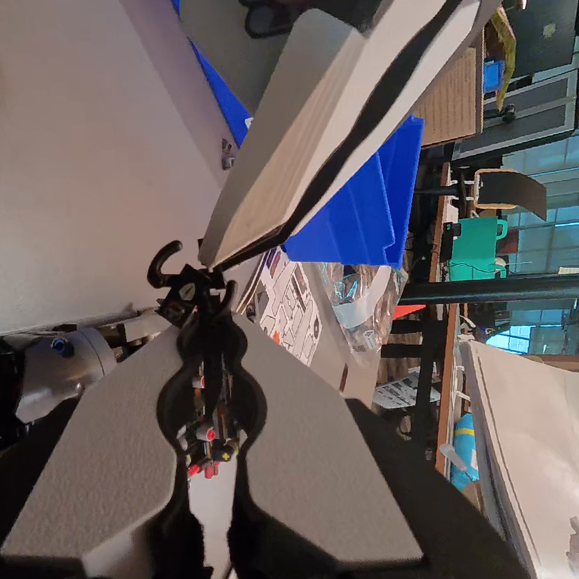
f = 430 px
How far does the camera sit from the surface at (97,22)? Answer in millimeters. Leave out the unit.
226
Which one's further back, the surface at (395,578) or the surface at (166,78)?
surface at (166,78)
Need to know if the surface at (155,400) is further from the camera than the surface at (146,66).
No
